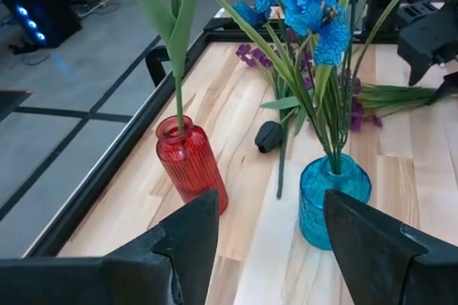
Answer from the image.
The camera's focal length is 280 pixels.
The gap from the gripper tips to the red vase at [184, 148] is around 16.6 cm.
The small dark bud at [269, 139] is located 27.5 cm from the end effector's fingertips.
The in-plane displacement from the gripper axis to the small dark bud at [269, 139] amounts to 2.1 cm to the right and 5.4 cm down.
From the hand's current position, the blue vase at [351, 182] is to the right.
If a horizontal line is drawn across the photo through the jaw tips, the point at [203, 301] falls below it.
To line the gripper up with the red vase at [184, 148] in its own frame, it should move 6.9 cm to the left and 2.7 cm down.
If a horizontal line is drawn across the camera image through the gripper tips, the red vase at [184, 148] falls above it.
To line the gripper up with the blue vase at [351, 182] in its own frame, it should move 8.0 cm to the right and 4.7 cm down.
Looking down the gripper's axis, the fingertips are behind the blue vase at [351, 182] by 11.7 cm.
